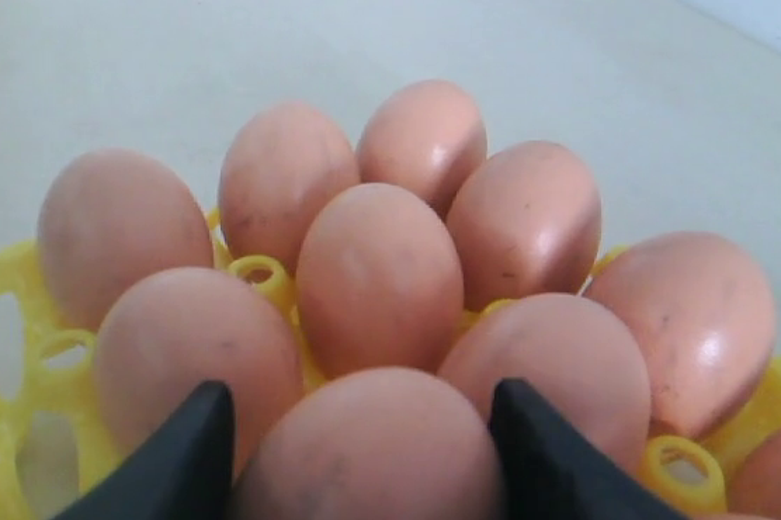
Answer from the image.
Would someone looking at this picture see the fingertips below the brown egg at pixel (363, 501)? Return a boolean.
False.
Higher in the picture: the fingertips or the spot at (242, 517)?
In the picture, the fingertips appear higher than the spot at (242, 517).
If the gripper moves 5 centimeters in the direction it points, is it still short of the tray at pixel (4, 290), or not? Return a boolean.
True
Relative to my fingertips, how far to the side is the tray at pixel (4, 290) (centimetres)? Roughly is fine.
I'd say 10 centimeters left.
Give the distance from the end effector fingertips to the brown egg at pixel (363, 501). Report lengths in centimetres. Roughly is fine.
roughly 3 centimeters
